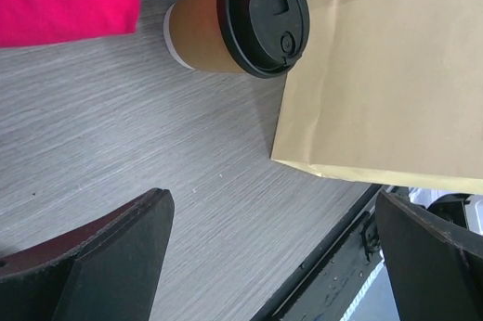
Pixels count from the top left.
Input: Find: distance between gripper tips and the cup at pixel <241, 23>. Give it in millimetres.
Output: The straight-line distance between the gripper tips and the cup at pixel <241, 23> is 140 mm.
Input: What lateral offset do the fingertips have to make up to be aligned with the black lid at pixel <260, 3>? Give it in millimetres.
Output: The sideways correction needed to align the end effector with the black lid at pixel <260, 3> is 9 mm to the left.
Input: How far is the black lid at pixel <260, 3> beyond where the jaws currently end, along the gripper axis? Give it in millimetres.
Output: Along the gripper's pointing direction, the black lid at pixel <260, 3> lies ahead of the fingertips by 152 mm.
